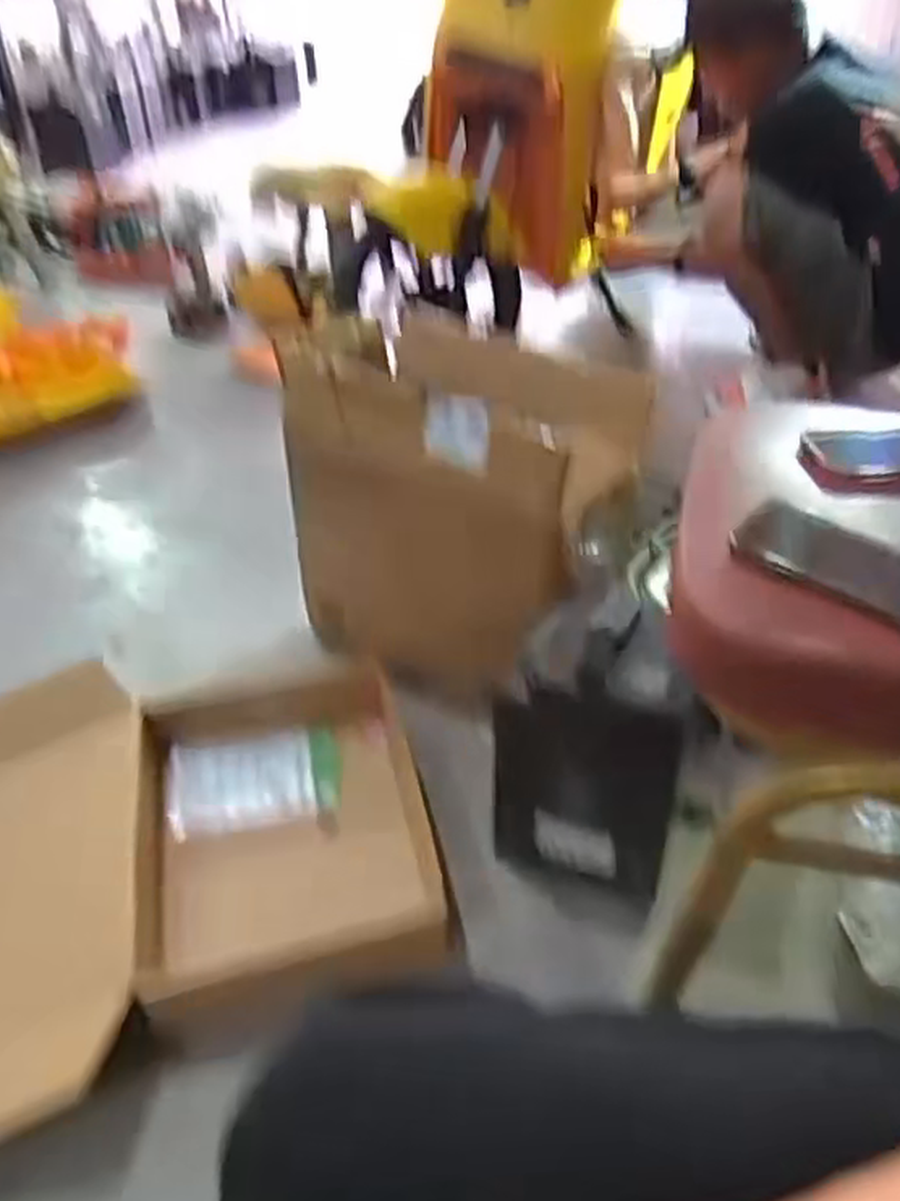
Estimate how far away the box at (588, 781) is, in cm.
89.2
